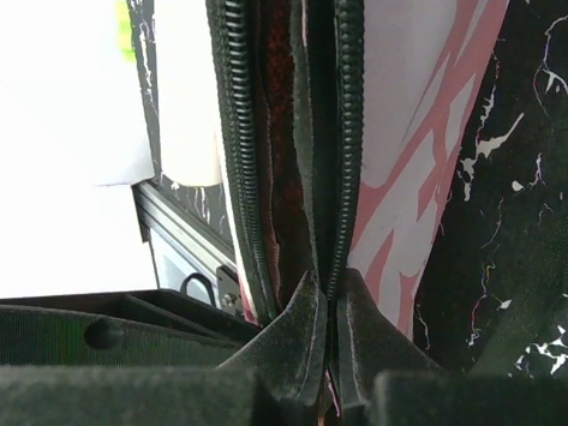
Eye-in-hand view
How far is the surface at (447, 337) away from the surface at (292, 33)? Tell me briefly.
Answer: Roughly 298 mm.
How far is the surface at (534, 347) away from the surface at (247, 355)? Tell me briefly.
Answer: Roughly 257 mm.
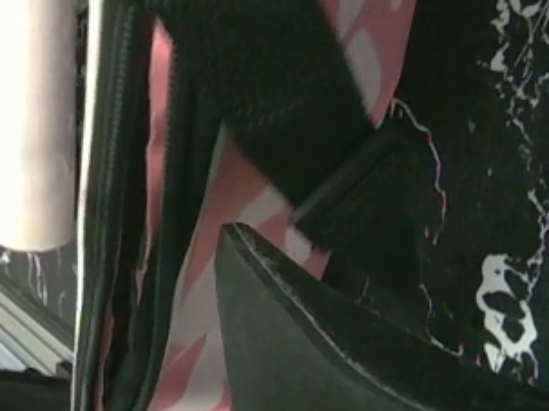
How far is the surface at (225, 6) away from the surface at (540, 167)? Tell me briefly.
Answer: Roughly 230 mm.
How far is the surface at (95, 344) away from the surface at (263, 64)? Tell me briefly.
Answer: Roughly 104 mm.
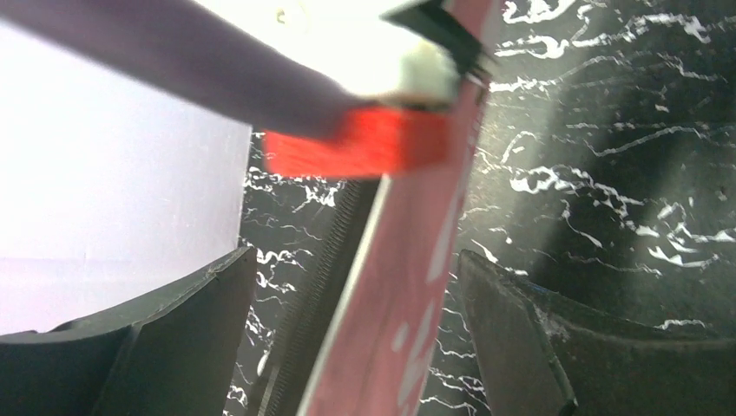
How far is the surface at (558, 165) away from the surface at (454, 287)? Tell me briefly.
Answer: Roughly 161 mm.
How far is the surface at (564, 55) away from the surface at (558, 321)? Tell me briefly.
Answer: Roughly 354 mm.
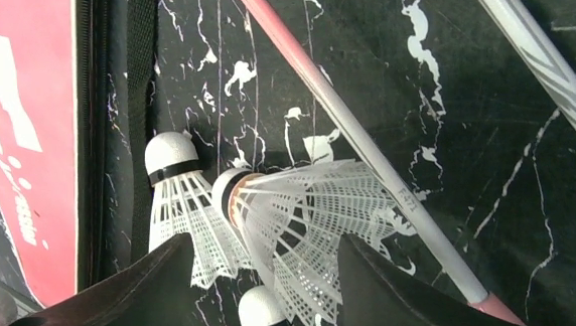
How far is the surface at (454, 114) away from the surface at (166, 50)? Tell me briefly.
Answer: Roughly 136 mm.
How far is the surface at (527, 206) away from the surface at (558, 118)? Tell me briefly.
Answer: Roughly 31 mm.
